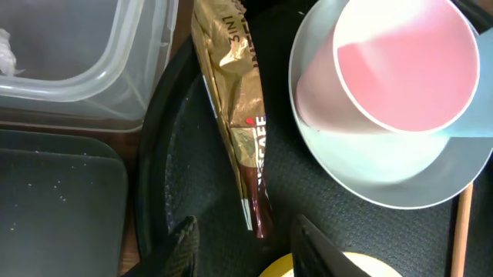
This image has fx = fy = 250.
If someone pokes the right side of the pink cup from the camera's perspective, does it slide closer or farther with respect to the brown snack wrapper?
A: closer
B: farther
A

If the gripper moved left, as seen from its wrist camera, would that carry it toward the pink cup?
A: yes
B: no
B

